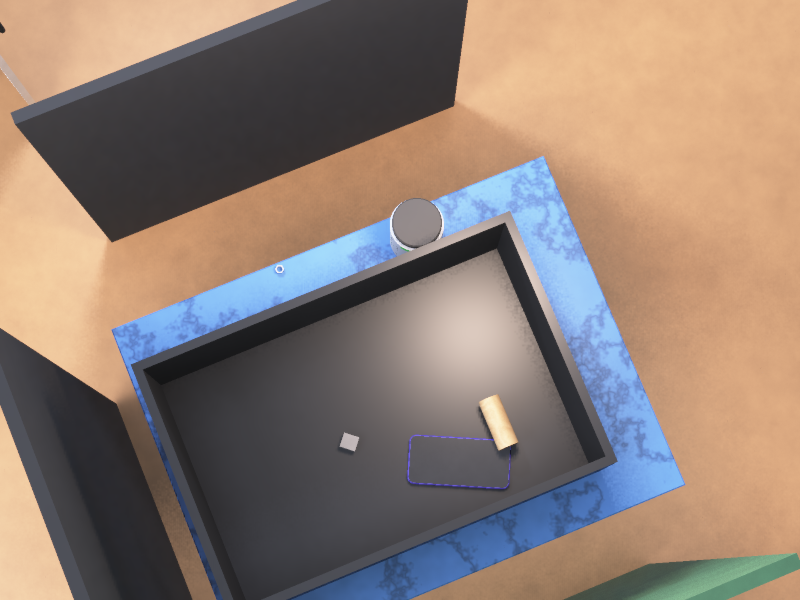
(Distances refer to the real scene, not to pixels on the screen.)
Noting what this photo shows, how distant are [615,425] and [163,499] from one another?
1177 mm

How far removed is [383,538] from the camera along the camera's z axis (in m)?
2.866

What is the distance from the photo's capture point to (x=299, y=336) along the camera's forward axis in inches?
114.68

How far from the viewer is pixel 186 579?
369.8 cm

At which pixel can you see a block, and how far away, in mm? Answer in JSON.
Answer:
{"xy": [349, 442], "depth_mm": 2875}

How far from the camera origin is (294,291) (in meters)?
2.927

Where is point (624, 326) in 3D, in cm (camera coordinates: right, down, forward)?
(46.0, 5.4, 377.9)

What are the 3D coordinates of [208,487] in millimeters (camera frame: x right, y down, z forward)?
(-298, 292, 2876)

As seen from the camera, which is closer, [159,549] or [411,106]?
[159,549]

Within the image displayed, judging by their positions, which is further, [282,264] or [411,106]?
[411,106]

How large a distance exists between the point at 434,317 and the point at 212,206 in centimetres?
102.2

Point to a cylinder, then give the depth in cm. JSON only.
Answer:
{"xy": [498, 422], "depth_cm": 285.2}

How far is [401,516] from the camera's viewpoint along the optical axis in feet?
9.419

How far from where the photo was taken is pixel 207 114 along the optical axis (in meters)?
3.183

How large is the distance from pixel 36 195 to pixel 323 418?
1.187m

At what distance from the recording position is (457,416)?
9.498ft

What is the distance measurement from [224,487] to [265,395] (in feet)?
0.514

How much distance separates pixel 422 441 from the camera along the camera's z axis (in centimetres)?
288.1

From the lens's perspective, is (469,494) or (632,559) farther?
(632,559)
